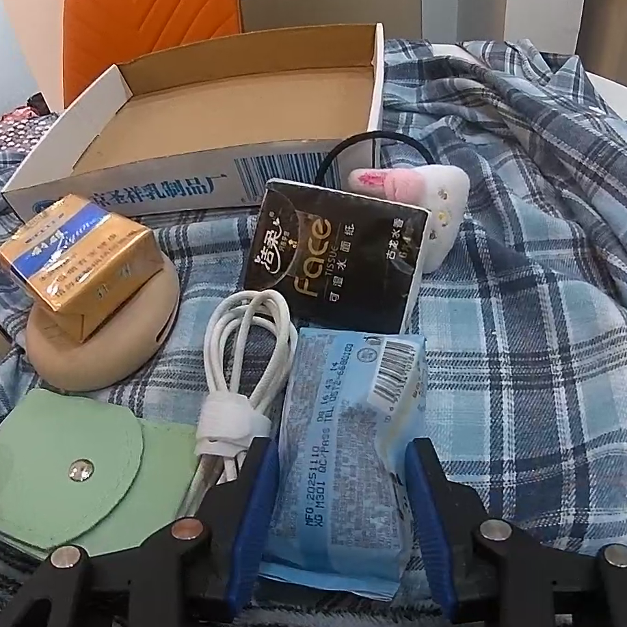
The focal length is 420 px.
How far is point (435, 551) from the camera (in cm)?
7.9
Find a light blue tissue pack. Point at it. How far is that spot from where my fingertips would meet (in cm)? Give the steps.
Where the fingertips would meet: at (346, 457), depth ≈ 12.9 cm
Light blue tissue pack: at (356, 391), depth ≈ 11.5 cm
Forward = object depth - fingertip depth = 11.5 - 12.9 = -1.4 cm
Right of the fingertips ≈ 0.3 cm
Down from the fingertips ≈ -2.3 cm
Distance = √(forward² + right² + down²) = √((-1.4)² + 0.3² + (-2.3)²) = 2.7 cm
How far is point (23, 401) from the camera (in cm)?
14.0
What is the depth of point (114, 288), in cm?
14.9
